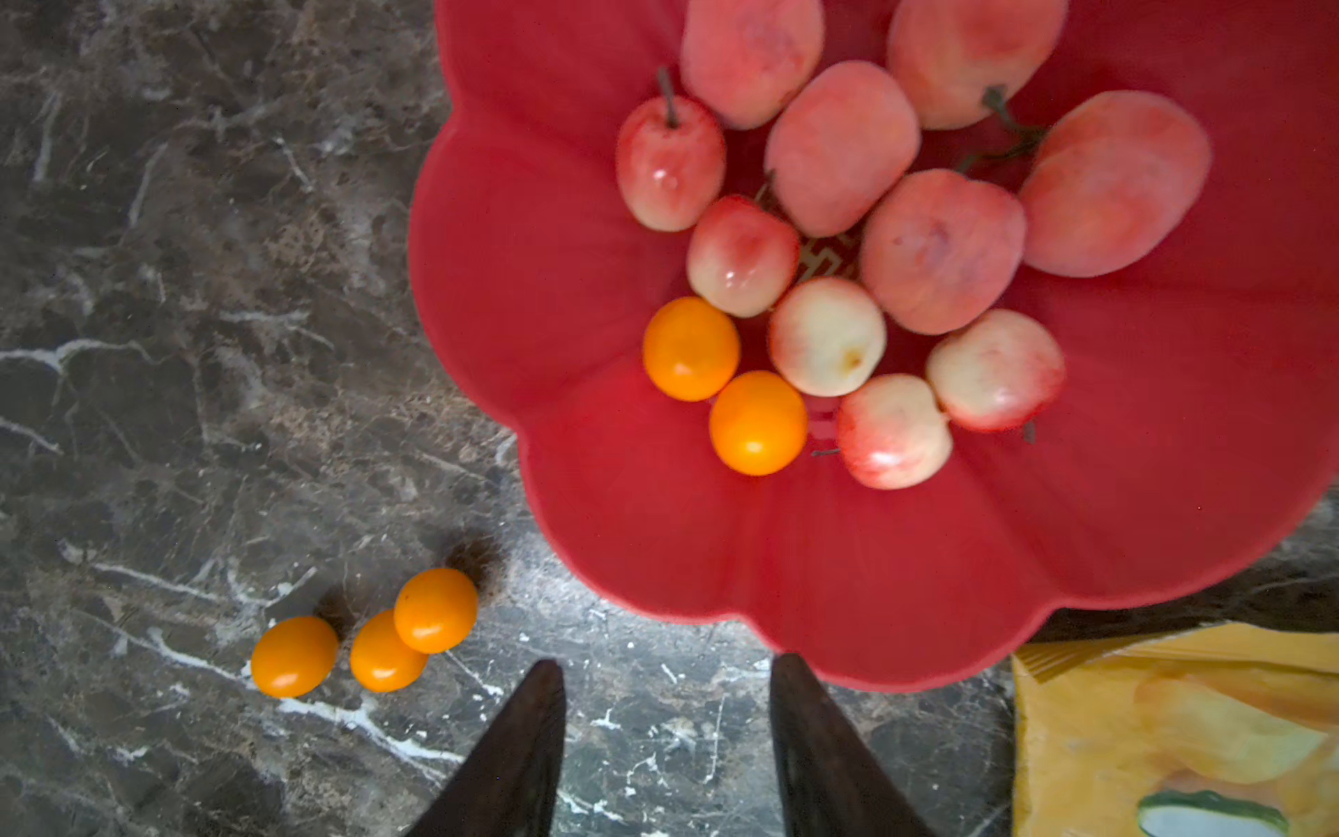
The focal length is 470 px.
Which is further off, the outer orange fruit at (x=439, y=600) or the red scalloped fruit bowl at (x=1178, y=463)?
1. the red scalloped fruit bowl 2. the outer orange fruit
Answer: 2
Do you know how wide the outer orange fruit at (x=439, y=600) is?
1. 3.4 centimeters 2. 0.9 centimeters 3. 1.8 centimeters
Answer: 1
